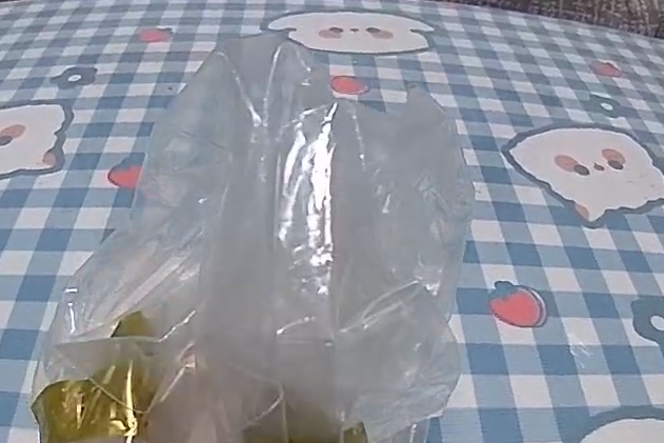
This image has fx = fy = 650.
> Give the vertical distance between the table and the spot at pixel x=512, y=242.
0 mm
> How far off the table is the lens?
187 mm
